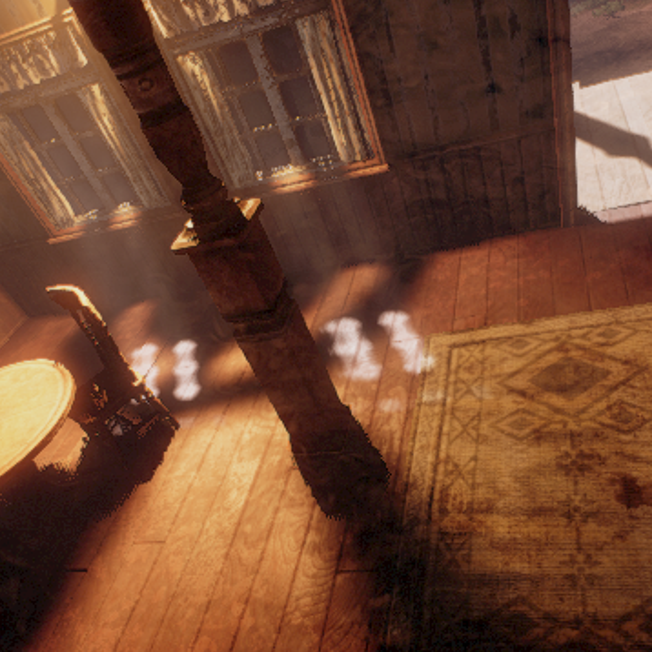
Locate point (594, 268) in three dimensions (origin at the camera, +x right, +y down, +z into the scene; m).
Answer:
(2.06, -0.42, 4.42)

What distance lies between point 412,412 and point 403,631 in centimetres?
153

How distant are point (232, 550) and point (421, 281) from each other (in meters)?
2.78

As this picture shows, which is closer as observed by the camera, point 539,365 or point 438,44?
point 539,365

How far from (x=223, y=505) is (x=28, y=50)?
4.00 meters

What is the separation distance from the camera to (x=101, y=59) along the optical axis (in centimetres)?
514

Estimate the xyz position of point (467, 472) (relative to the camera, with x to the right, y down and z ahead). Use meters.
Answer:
(0.82, 0.86, 3.23)

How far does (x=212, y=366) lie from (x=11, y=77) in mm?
2862

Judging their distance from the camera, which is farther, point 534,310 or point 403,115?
point 403,115

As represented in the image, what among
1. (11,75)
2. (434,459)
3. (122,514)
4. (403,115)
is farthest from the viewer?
(11,75)

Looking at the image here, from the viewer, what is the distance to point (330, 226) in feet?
18.3

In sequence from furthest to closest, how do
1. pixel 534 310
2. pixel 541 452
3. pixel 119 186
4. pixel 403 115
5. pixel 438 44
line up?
pixel 119 186 → pixel 403 115 → pixel 438 44 → pixel 534 310 → pixel 541 452

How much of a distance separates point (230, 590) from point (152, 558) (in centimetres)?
68

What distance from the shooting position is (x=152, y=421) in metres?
4.75

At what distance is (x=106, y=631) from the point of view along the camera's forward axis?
324cm

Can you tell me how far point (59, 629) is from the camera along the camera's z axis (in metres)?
3.37

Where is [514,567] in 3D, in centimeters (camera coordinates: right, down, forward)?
(93, 119, 265)

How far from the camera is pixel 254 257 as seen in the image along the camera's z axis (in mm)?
2939

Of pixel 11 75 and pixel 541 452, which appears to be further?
pixel 11 75

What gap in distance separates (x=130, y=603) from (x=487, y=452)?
2298mm

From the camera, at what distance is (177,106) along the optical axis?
2647mm

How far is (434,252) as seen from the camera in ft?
17.7

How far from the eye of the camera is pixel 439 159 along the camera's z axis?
4972 millimetres
